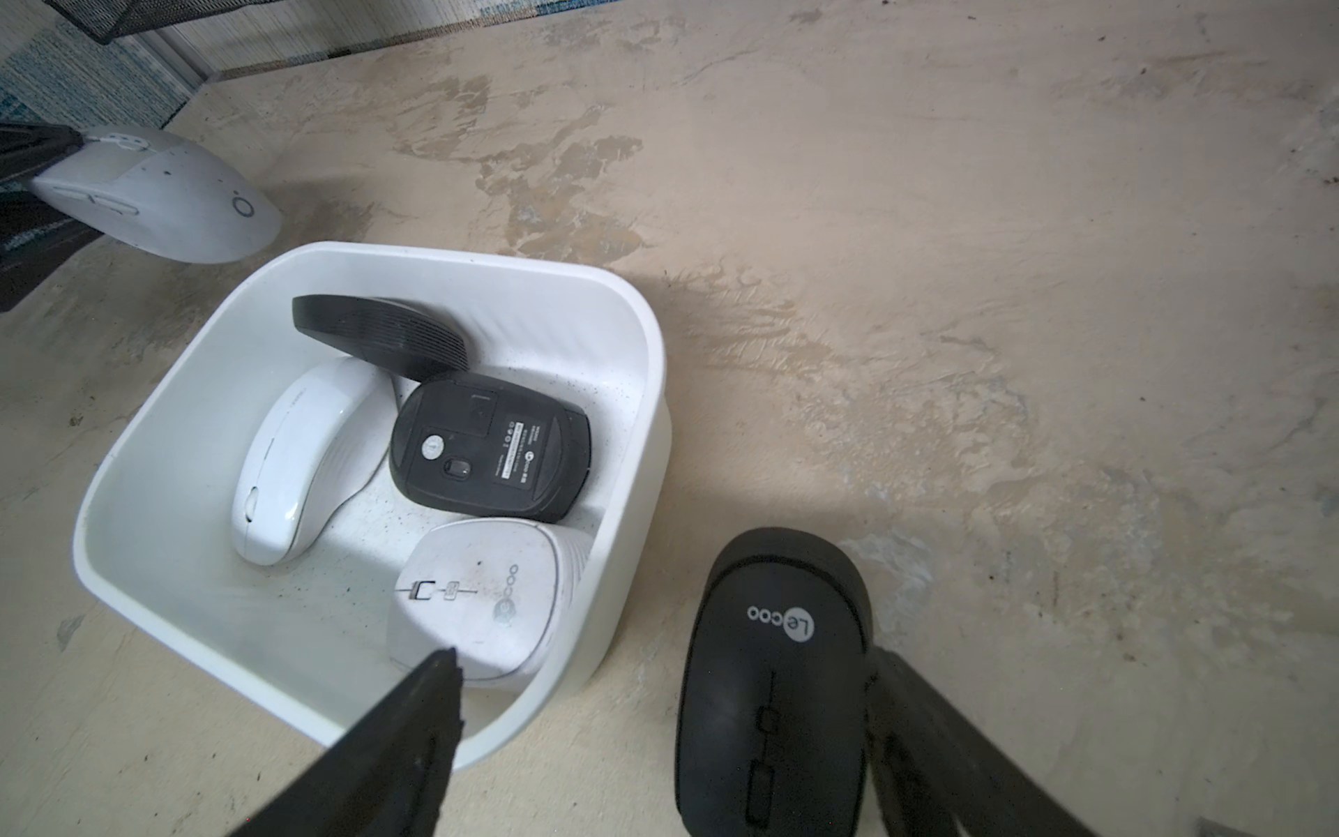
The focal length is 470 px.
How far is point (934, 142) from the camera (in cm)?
26.0
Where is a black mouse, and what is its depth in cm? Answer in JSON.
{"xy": [769, 751], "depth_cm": 14.1}
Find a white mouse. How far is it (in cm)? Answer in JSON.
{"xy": [323, 437], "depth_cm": 23.5}
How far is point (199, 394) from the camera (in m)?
0.23
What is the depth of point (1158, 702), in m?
0.14
